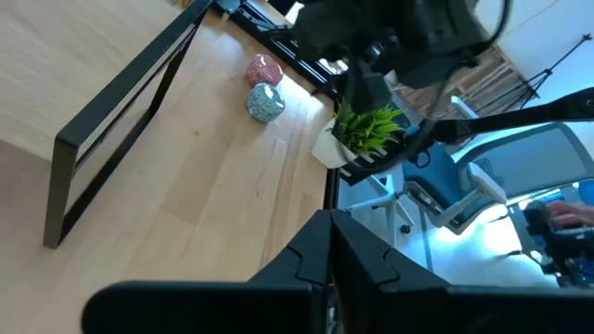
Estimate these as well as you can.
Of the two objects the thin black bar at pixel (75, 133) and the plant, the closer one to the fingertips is the thin black bar.
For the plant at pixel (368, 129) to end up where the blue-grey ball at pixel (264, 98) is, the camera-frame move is 0.17 meters to the left, 0.05 meters up and 0.01 meters forward.
